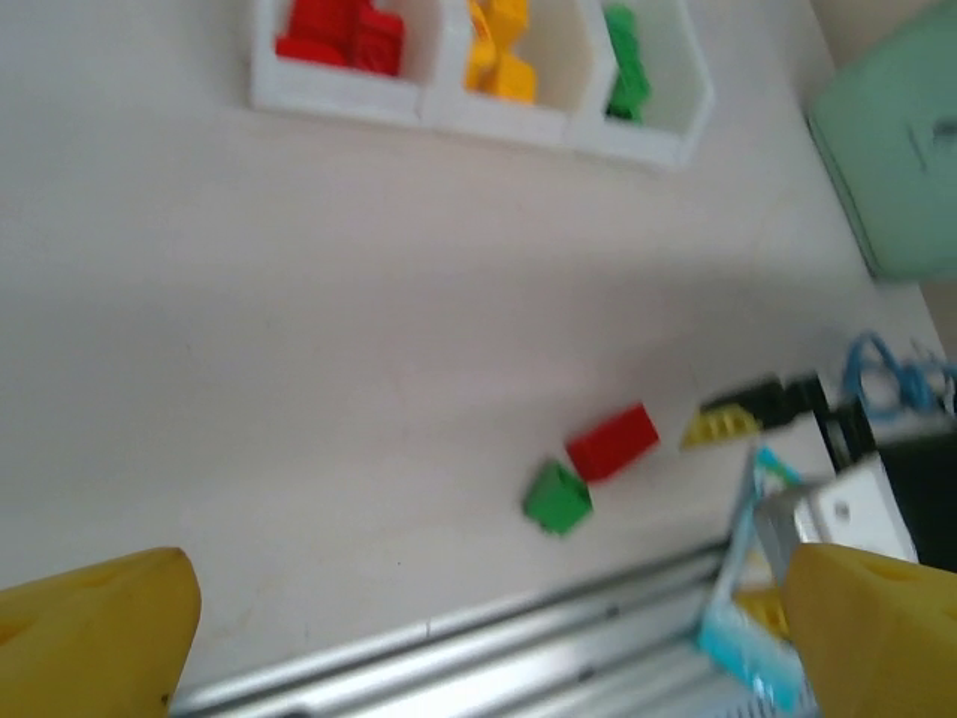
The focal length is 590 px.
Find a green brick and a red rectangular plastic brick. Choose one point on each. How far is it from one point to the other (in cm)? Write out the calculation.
Green brick: pixel (557, 504), depth: about 36.4 cm
Red rectangular plastic brick: pixel (619, 440), depth: about 40.1 cm
Difference in the image plane: about 5.9 cm
Depth difference = 40.1 - 36.4 = 3.7 cm
Distance = sqrt(difference in the image plane^2 + depth difference^2) = sqrt(5.9^2 + 3.7^2) = 7.0 cm
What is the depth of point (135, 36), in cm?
35.2
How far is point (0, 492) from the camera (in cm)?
26.2
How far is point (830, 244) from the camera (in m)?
0.645
